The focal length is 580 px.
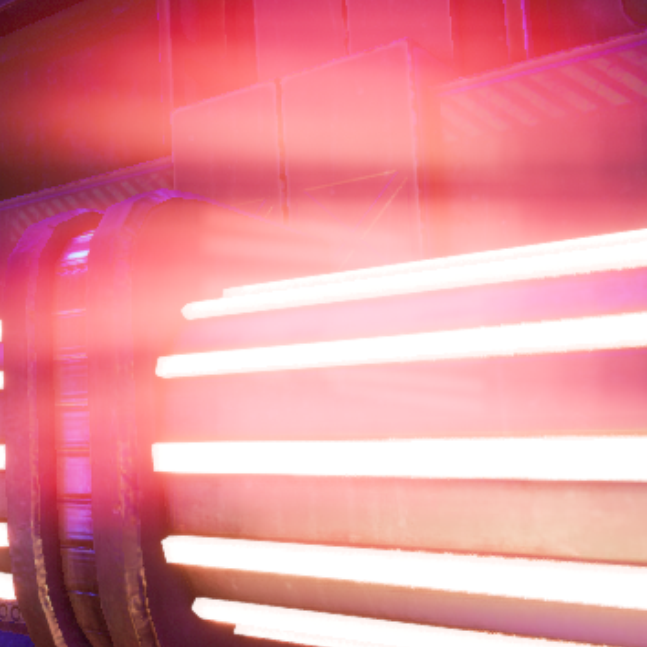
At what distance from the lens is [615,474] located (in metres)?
0.70

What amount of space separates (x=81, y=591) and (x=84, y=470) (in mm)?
229

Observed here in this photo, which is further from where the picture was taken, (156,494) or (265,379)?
(156,494)

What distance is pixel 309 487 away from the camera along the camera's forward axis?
3.04 ft

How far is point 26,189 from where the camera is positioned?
12.1 ft

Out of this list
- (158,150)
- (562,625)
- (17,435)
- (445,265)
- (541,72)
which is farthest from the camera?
(158,150)

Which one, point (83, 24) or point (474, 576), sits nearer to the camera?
point (474, 576)

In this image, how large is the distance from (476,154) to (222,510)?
121 centimetres

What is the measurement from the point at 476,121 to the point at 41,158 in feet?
9.63

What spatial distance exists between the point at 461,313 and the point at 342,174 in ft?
3.18

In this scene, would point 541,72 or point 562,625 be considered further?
point 541,72

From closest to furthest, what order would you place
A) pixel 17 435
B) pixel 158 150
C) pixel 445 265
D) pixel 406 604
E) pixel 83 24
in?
1. pixel 406 604
2. pixel 445 265
3. pixel 17 435
4. pixel 158 150
5. pixel 83 24

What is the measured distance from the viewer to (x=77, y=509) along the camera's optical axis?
112 centimetres

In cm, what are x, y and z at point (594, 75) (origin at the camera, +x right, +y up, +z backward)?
(73, 66, -152)

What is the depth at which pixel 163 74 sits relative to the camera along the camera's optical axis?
8.00ft

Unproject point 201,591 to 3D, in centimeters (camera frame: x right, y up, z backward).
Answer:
(-22, -49, -109)

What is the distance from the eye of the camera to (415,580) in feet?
2.74

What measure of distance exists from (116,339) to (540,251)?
736 millimetres

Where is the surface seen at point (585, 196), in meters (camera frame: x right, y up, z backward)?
(0.71, 0.34, -1.52)

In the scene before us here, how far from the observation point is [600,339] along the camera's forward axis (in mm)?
725

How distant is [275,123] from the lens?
1.84m

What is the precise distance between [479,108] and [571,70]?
0.85 feet

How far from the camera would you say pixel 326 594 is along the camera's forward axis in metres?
0.95
